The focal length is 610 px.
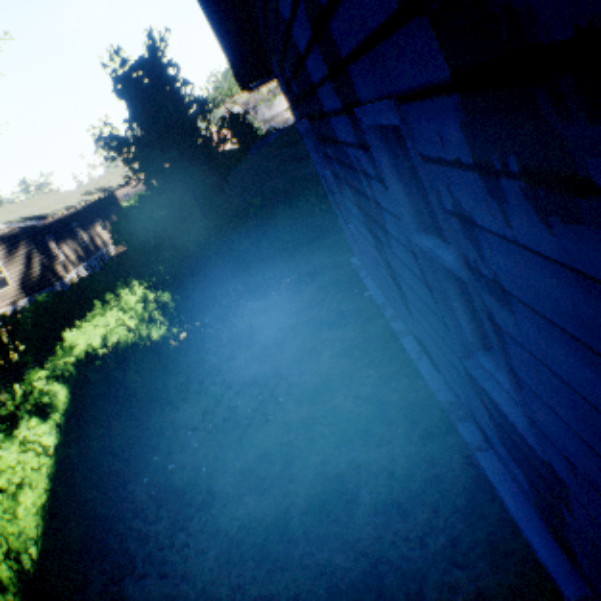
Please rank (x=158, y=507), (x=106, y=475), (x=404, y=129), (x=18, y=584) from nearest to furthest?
(x=404, y=129)
(x=18, y=584)
(x=158, y=507)
(x=106, y=475)

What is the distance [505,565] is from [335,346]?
218 inches

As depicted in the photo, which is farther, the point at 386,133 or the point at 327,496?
the point at 327,496

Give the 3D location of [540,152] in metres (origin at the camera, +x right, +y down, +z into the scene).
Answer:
(0.47, -0.31, 1.32)

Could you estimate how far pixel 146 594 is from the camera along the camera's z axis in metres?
6.25

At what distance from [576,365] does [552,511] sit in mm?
1756

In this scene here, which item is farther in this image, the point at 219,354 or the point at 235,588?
the point at 219,354

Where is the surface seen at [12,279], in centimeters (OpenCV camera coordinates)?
(-1564, -114, 3127)

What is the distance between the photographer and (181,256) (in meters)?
18.2

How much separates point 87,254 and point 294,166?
1600 cm

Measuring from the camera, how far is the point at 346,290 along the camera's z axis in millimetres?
12874

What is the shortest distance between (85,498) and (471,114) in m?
6.80

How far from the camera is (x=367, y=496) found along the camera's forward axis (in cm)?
640

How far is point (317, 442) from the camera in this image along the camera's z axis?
7.73 meters

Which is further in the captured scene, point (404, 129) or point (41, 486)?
point (41, 486)

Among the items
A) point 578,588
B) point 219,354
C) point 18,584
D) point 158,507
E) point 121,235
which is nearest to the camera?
point 578,588

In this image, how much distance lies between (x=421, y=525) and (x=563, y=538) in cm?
260

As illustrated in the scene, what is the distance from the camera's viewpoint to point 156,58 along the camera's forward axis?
2041cm

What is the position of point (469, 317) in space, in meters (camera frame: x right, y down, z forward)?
(0.90, 0.08, 3.62)

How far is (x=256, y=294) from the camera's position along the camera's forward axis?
15.6m

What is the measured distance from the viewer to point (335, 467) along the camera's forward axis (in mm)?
7087

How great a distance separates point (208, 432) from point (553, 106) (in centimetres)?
850

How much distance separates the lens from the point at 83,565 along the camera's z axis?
6.63 m
